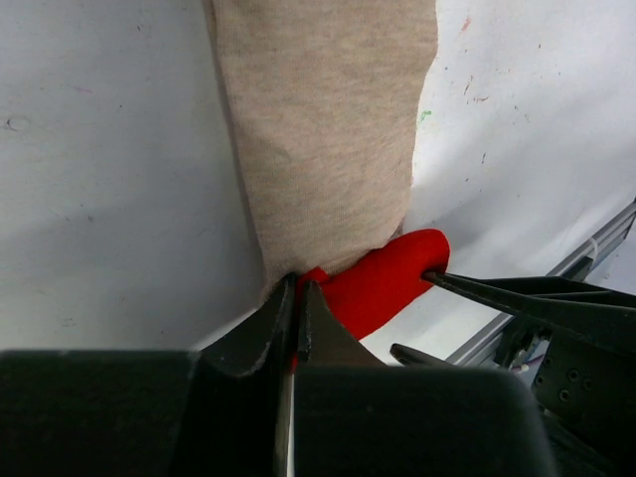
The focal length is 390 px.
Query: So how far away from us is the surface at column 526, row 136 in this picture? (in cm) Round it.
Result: From the viewpoint of this photo, the surface at column 526, row 136 is 24 cm away.
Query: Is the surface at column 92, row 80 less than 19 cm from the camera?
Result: Yes.
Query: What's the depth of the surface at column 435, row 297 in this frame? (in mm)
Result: The range from the camera to the surface at column 435, row 297 is 258 mm.
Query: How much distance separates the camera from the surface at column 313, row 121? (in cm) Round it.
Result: From where the picture was taken, the surface at column 313, row 121 is about 13 cm away.
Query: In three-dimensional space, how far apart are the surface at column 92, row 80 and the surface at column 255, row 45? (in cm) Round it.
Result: Taking depth into account, the surface at column 92, row 80 and the surface at column 255, row 45 are 4 cm apart.
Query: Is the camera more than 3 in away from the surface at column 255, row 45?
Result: Yes.
